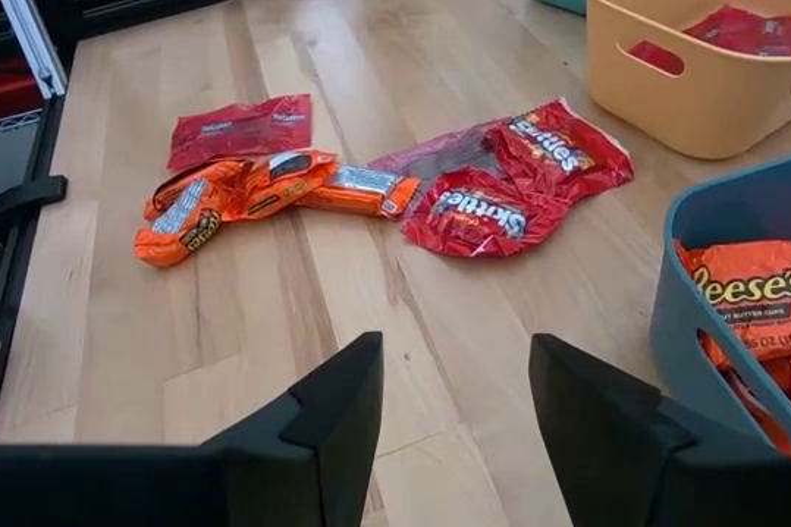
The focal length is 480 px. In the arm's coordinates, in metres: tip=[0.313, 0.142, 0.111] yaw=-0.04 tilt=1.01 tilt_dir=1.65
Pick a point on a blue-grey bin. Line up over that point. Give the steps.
Blue-grey bin: at (787, 316)
Where the gripper would land: (491, 475)
Error right in the image ≈ 0.120 m
Error up in the image ≈ 0.044 m
Image right, in the arm's axes = (cos(yaw), sin(yaw)) = (cos(-0.04), sin(-0.04)) = (0.999, -0.040)
Image up, in the arm's axes = (-sin(yaw), cos(yaw)) = (0.040, 0.999)
Move = error right · image right + error up · image up = 0.120 · (0.999, -0.040) + 0.044 · (0.040, 0.999) = (0.122, 0.039) m
Goal = tip + move = (0.313, 0.142) + (0.122, 0.039) = (0.435, 0.181) m
Length of the move = √(0.122² + 0.039²) = 0.128 m
Lined up already (within 0.02 m)? 0.128 ≥ 0.02, so no
